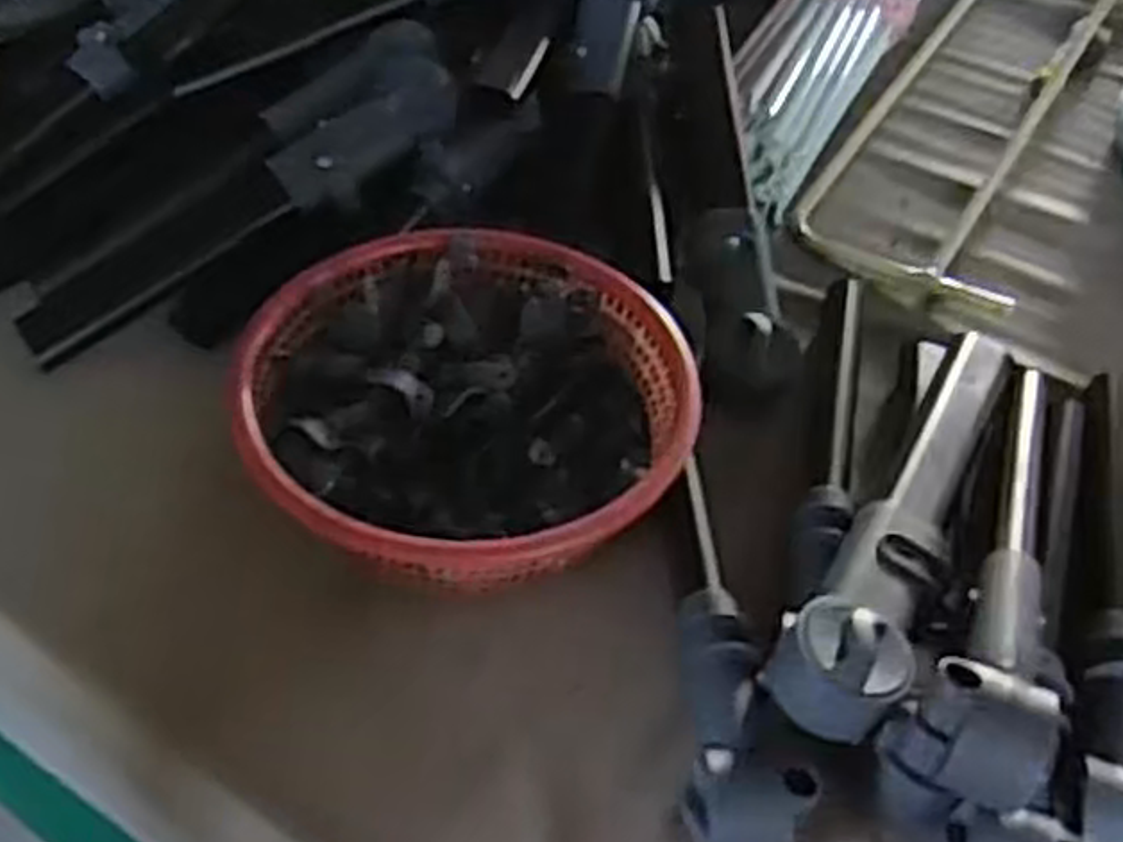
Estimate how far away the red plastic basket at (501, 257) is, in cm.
86.2
